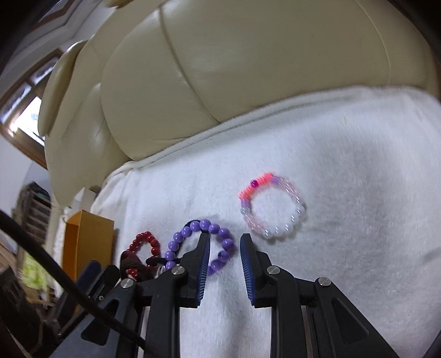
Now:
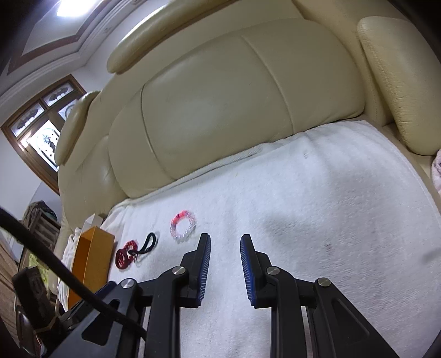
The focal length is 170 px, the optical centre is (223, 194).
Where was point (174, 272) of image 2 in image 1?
on the gripper
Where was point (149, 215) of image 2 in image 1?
[174, 184]
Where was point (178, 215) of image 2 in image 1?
[252, 183]
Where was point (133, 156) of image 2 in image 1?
[141, 91]
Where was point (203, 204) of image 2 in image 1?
[303, 162]
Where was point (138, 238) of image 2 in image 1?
[157, 228]
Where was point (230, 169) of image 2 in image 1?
[327, 110]
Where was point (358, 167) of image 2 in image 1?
out of view
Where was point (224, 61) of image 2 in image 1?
out of view
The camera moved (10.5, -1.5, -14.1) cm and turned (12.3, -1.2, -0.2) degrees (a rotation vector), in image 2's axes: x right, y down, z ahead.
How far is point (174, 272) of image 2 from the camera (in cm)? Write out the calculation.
Match in image 1: it moves with the camera, so can't triangulate
Estimated depth: about 7.6 cm
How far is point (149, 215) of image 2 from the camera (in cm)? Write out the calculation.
Match in image 1: (174, 184)
Lens distortion: too large to triangulate
Estimated depth: about 34.7 cm
